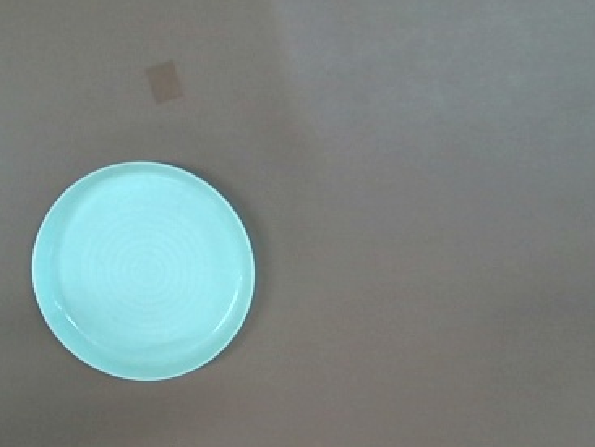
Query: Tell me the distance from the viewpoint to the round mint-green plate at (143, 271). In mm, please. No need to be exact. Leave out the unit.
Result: 526
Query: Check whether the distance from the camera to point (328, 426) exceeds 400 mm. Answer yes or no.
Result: yes
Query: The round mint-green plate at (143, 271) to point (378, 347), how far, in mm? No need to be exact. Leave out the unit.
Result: 215
